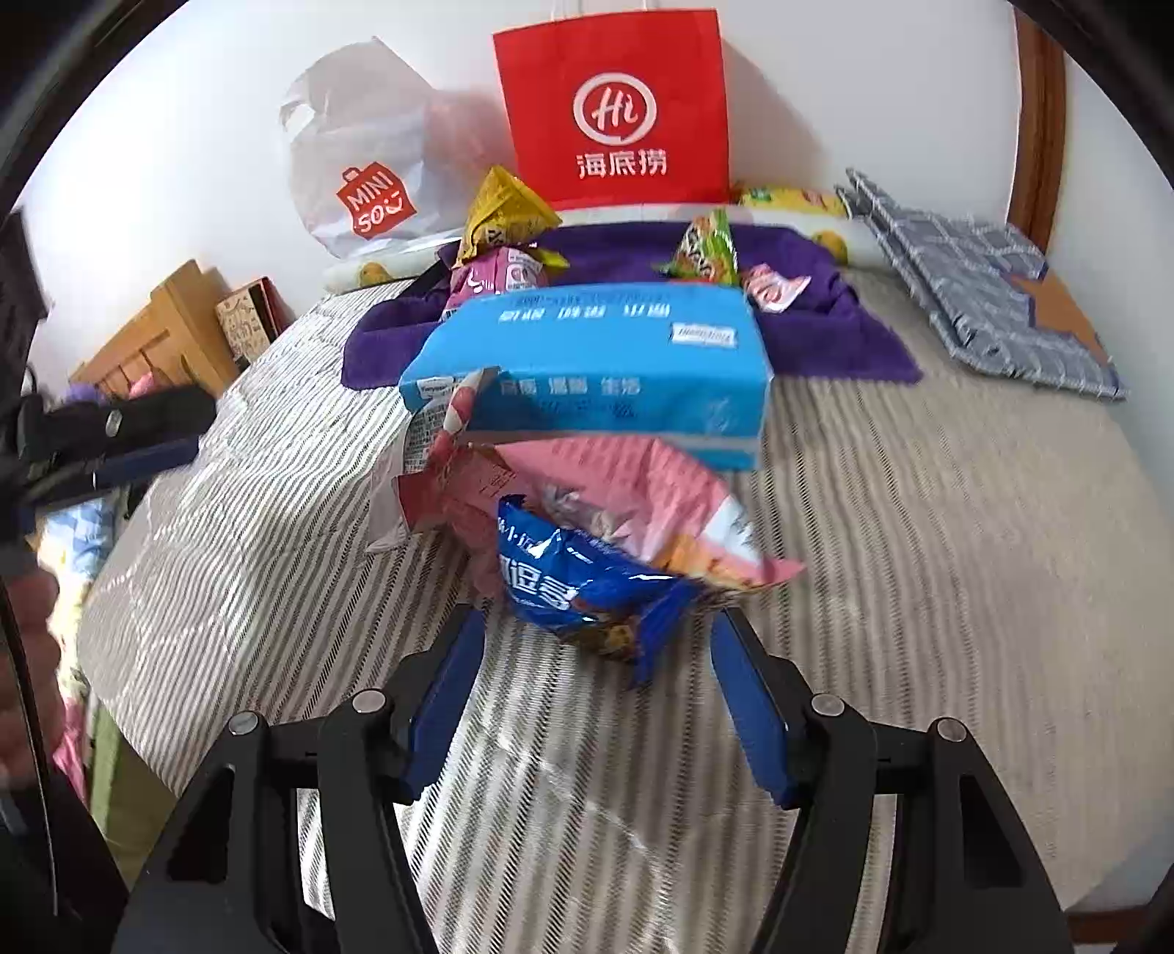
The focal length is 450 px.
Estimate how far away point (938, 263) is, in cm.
25.5
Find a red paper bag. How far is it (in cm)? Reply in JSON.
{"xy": [593, 114], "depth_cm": 33.4}
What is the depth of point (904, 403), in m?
0.220
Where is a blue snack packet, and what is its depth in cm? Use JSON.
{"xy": [569, 581], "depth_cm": 11.6}
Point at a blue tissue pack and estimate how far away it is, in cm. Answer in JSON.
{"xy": [662, 359], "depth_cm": 16.5}
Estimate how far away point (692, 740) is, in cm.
12.8
